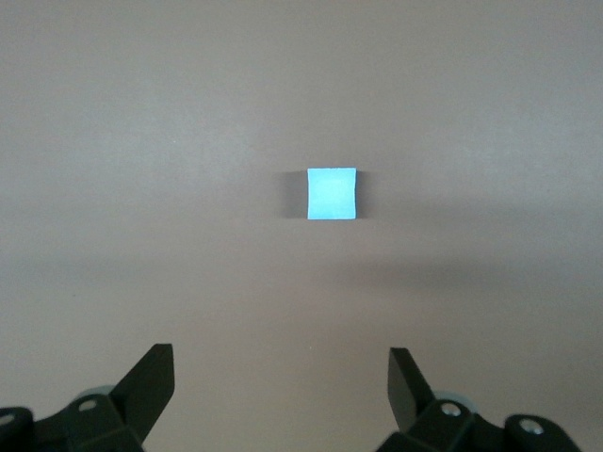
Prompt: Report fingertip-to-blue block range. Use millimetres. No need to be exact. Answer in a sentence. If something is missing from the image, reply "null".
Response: The gap is 297 millimetres.

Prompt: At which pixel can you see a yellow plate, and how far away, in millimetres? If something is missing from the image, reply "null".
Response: null

